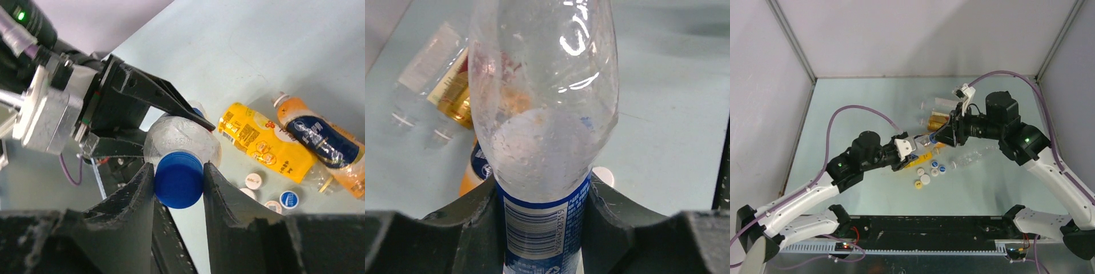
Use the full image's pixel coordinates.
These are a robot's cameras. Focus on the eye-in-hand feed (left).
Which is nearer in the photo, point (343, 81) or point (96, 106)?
point (96, 106)

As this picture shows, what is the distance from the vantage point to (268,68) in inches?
20.00

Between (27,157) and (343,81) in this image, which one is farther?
(27,157)

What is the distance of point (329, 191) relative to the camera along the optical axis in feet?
1.230

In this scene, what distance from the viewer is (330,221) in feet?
0.110

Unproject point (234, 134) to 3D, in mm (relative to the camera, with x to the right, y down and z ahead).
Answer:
(92, -4, 436)

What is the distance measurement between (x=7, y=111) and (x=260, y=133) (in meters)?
0.833

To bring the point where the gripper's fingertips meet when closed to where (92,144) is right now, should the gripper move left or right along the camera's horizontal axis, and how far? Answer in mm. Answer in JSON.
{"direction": "left", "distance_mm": 73}

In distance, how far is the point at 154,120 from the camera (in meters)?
0.579

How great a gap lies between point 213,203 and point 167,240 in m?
0.430

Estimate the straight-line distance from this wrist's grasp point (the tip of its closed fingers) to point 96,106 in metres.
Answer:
0.094

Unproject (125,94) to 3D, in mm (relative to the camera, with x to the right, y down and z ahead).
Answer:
(-46, -35, 197)

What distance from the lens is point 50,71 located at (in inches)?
5.72

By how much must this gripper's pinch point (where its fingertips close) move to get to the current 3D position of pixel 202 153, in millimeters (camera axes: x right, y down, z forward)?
(17, -5, 37)

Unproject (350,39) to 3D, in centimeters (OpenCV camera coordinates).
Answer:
(31.6, -18.3, 46.1)

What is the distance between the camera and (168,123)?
20.1cm

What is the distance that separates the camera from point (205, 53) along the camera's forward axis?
0.587 m

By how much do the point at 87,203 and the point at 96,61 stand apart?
1.435 feet

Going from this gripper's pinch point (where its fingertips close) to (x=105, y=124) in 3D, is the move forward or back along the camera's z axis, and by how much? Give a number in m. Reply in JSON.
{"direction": "forward", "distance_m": 0.070}

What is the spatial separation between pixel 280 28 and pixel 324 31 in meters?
0.086

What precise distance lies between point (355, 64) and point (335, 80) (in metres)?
0.044

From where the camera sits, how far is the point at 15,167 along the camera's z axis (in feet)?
2.408

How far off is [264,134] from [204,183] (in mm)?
320

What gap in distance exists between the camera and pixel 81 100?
0.506 ft

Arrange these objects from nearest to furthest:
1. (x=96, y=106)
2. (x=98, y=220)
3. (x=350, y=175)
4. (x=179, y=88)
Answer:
(x=98, y=220), (x=96, y=106), (x=350, y=175), (x=179, y=88)

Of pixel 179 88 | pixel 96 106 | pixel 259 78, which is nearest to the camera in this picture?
pixel 96 106

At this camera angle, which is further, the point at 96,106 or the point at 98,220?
the point at 96,106
